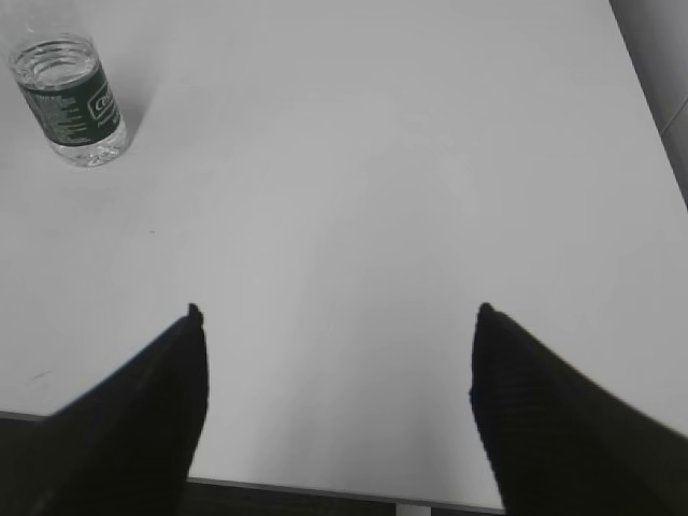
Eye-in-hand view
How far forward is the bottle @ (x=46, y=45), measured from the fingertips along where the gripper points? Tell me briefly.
Still 27.7cm.
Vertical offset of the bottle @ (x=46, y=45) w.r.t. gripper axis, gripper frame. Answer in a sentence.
It's 4.4cm up.
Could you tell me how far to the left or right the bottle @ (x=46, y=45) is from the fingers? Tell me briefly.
18.8cm to the left, roughly.
